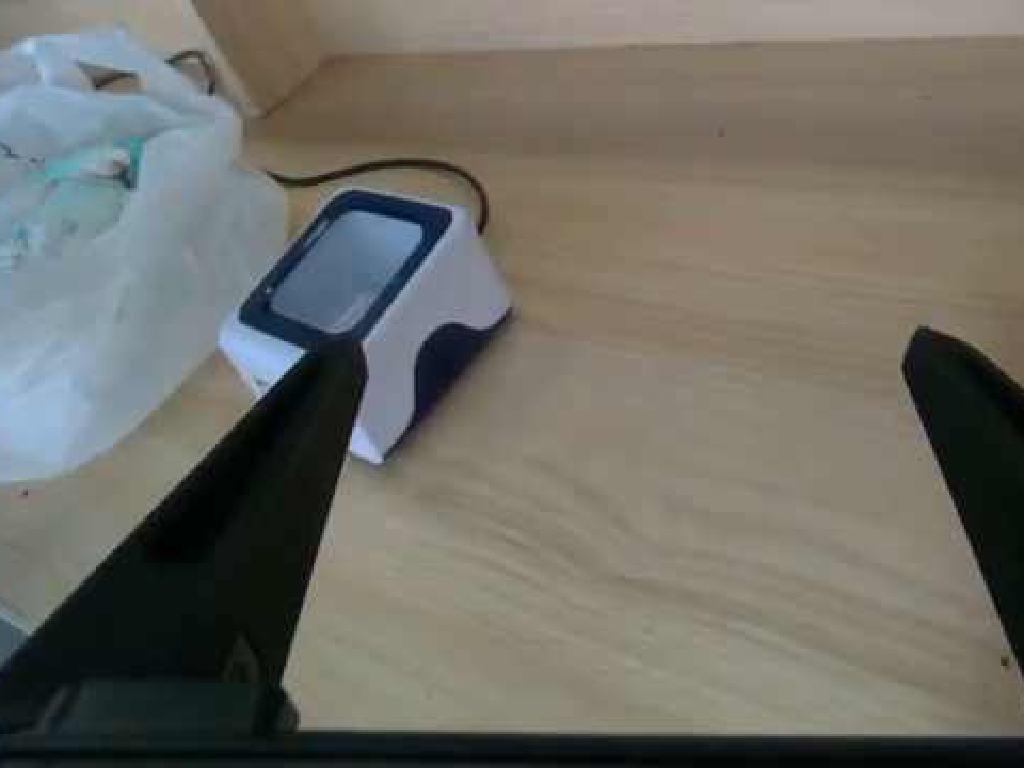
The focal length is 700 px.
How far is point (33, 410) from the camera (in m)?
0.35
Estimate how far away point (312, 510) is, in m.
0.10
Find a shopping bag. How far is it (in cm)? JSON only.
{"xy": [58, 321], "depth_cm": 34.3}
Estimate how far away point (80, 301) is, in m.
0.34
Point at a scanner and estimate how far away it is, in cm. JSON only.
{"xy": [368, 321], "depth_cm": 29.7}
